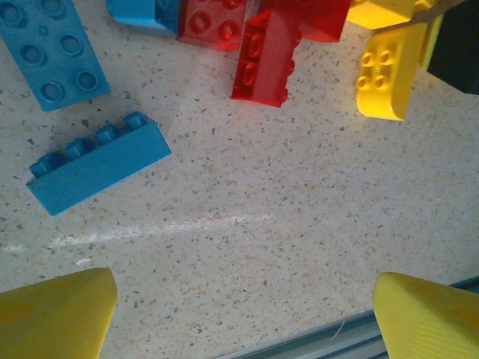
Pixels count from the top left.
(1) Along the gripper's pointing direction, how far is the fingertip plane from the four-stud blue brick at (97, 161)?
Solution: ~56 millimetres
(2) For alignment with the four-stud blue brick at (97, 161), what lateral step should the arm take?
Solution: left 69 millimetres
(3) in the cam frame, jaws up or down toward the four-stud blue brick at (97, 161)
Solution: up
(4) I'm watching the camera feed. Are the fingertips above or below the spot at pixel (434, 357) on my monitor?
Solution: above
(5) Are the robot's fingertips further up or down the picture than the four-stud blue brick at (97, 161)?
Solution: down
